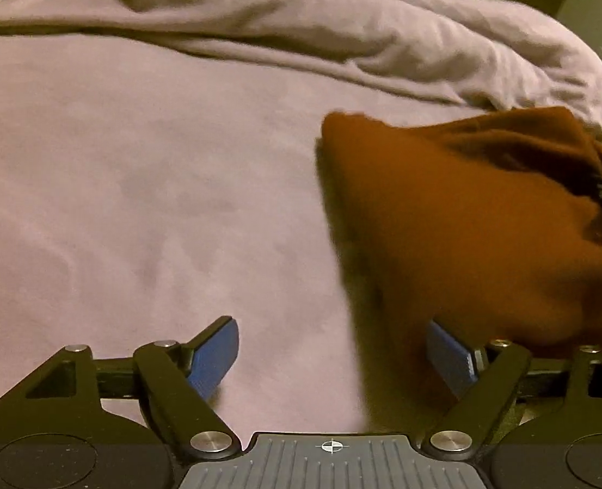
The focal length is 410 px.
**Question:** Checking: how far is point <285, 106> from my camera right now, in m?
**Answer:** Approximately 0.395 meters.

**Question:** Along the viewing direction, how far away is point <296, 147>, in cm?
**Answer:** Approximately 34.8 centimeters.

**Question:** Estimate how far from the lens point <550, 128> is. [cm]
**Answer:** Approximately 23.3 centimeters.

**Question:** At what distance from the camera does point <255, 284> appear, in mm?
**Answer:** Approximately 233 millimeters.

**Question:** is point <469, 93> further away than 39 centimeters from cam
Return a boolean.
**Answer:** True

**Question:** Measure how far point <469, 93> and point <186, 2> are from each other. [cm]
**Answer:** Approximately 42.3 centimeters.

